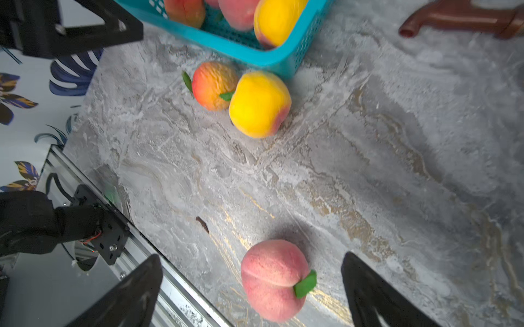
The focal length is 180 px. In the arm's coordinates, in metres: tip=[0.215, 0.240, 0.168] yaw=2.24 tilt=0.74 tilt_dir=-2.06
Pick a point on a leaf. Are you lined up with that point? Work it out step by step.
Leaf: at (304, 286)
Spot straight below the gripper: (297, 226)
Gap right in the picture ≈ 0.014 m
Gap up in the picture ≈ -0.042 m
Picture right, in the arm's axes = (cos(yaw), sin(yaw)) = (cos(2.24), sin(2.24)) = (-0.620, 0.784)
Picture up, in the arm's axes = (-sin(yaw), cos(yaw)) = (-0.784, -0.620)
Move = gap right · picture right + gap up · picture up = 0.014 · (-0.620, 0.784) + (-0.042) · (-0.784, -0.620) = (0.024, 0.037) m
Goal = tip + move = (0.215, 0.240) + (0.024, 0.037) = (0.239, 0.277) m
Length of the move = √(0.024² + 0.037²) = 0.044 m
Lined up (within 0.02 m)? 0.044 ≥ 0.02, so no
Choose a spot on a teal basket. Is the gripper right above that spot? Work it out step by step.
Teal basket: at (237, 44)
Spot straight below the gripper: (297, 226)
Gap right in the picture ≈ -0.038 m
Gap up in the picture ≈ 0.178 m
Picture right, in the arm's axes = (cos(yaw), sin(yaw)) = (cos(2.24), sin(2.24)) = (-0.620, 0.784)
Picture up, in the arm's axes = (-sin(yaw), cos(yaw)) = (-0.784, -0.620)
Move = gap right · picture right + gap up · picture up = -0.038 · (-0.620, 0.784) + 0.178 · (-0.784, -0.620) = (-0.116, -0.140) m
Goal = tip + move = (0.215, 0.240) + (-0.116, -0.140) = (0.099, 0.100) m
Length of the move = √((-0.116)² + (-0.140)²) = 0.182 m
Lined up (within 0.02 m)? 0.182 ≥ 0.02, so no
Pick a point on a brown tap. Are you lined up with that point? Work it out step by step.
Brown tap: at (444, 14)
Spot straight below the gripper: (297, 226)
Gap right in the picture ≈ 0.171 m
Gap up in the picture ≈ 0.215 m
Picture right, in the arm's axes = (cos(yaw), sin(yaw)) = (cos(2.24), sin(2.24)) = (-0.620, 0.784)
Picture up, in the arm's axes = (-sin(yaw), cos(yaw)) = (-0.784, -0.620)
Move = gap right · picture right + gap up · picture up = 0.171 · (-0.620, 0.784) + 0.215 · (-0.784, -0.620) = (-0.275, 0.001) m
Goal = tip + move = (0.215, 0.240) + (-0.275, 0.001) = (-0.060, 0.241) m
Length of the move = √((-0.275)² + 0.001²) = 0.275 m
Lined up (within 0.02 m)? 0.275 ≥ 0.02, so no
